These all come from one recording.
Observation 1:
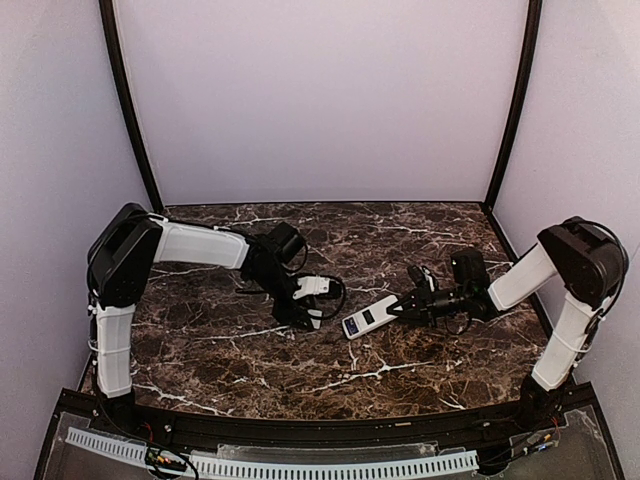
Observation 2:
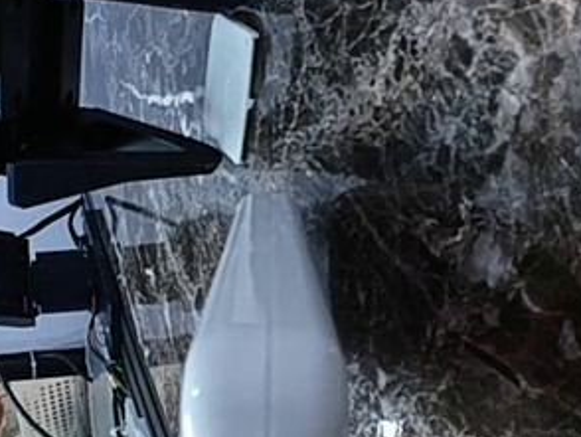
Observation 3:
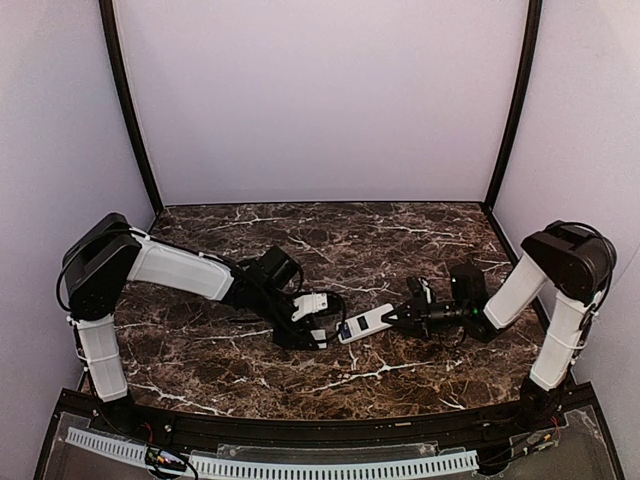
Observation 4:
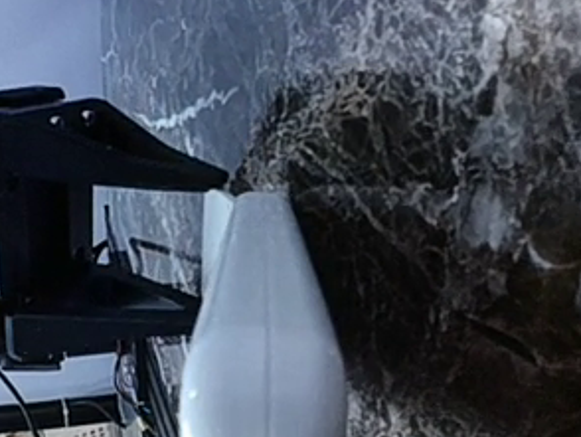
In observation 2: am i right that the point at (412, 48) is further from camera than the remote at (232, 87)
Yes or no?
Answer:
no
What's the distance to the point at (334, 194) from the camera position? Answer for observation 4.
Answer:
6.2 inches
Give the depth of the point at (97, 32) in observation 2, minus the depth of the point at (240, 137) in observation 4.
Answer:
15.0 inches
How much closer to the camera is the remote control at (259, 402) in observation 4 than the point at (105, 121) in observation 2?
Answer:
7.8 inches
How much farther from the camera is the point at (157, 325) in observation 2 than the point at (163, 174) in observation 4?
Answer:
7.5 inches
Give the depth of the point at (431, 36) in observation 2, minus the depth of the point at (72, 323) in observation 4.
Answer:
-4.3 inches
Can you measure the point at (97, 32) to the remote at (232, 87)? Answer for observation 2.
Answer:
16.5 inches
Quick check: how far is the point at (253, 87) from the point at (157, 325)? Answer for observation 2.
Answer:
9.1 inches
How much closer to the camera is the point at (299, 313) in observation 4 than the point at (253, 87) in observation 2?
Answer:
6.0 inches
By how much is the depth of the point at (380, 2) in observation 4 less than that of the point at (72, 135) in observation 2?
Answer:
4.9 inches
